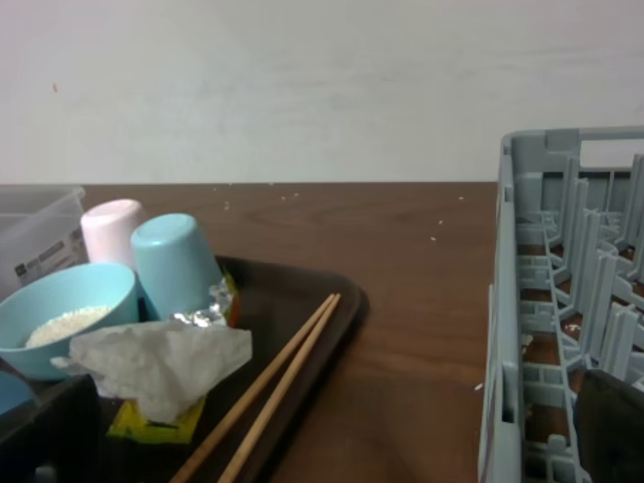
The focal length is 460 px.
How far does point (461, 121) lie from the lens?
55.4 cm

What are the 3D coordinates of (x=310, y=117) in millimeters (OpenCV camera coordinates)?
(-14, -165, 616)

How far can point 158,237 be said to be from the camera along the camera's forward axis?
384 mm

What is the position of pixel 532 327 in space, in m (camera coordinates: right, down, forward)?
(0.157, 0.064, 0.336)

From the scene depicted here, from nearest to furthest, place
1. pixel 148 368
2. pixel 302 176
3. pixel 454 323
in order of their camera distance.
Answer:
1. pixel 148 368
2. pixel 454 323
3. pixel 302 176

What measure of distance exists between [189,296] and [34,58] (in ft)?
1.832

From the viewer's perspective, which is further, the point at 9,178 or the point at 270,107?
the point at 9,178

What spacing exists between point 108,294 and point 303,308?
0.572 ft

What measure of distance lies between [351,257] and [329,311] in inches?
3.83

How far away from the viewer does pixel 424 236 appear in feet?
1.590

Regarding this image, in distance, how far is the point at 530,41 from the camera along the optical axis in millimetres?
489

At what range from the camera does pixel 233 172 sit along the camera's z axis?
2.297ft

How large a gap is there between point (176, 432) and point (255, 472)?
0.196 feet

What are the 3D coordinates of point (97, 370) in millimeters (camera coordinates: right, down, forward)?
(-145, 84, 304)

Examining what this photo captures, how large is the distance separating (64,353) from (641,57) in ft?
1.955

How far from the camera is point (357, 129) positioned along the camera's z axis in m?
0.604

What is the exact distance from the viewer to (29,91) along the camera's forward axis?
0.751 m

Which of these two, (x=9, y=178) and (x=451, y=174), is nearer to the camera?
(x=451, y=174)

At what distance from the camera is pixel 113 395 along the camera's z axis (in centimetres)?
30.9

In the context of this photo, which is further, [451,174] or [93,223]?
[451,174]

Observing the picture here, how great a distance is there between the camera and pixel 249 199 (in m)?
0.643

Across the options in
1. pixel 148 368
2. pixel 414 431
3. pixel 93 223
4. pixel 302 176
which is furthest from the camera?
pixel 302 176

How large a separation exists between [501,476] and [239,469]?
0.575 feet
